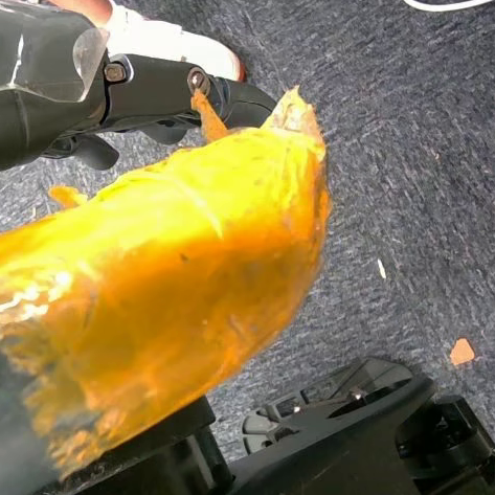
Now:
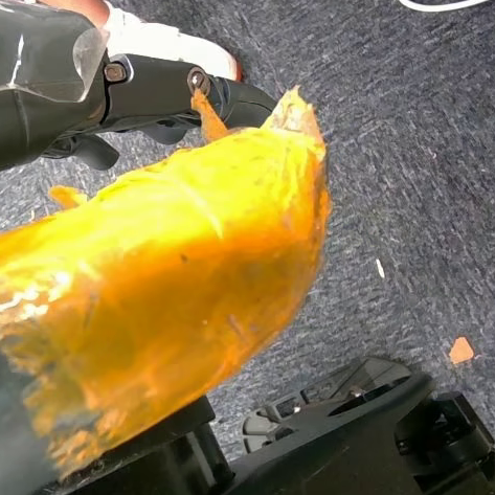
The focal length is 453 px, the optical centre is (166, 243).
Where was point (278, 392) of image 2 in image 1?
[278, 392]
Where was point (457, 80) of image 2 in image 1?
[461, 80]
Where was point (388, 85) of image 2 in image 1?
[392, 85]
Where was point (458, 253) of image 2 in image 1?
[460, 254]
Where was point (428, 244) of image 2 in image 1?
[430, 245]
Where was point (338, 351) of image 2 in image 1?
[339, 351]
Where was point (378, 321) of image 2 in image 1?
[379, 322]
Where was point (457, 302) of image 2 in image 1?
[458, 304]
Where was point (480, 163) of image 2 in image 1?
[483, 164]
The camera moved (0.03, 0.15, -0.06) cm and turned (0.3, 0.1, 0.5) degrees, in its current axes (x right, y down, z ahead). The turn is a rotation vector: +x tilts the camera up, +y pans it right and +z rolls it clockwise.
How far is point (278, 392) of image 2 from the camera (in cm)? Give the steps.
Same point in image 1: (278, 392)
Lens distortion: small
With the camera's turn undone = (278, 392) rotated by (-0.3, -0.1, -0.5) degrees = (279, 394)
Disparity in y = 394 − 392 = 2 px, too small to triangulate
Depth ≈ 56.7 cm
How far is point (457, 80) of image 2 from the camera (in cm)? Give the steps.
Same point in image 1: (461, 80)
Lens distortion: small
With the camera's turn undone = (461, 80) rotated by (-0.3, -0.1, -0.5) degrees = (458, 80)
Disparity in x = 458 − 457 = 1 px, too small to triangulate
Depth ≈ 50.7 cm
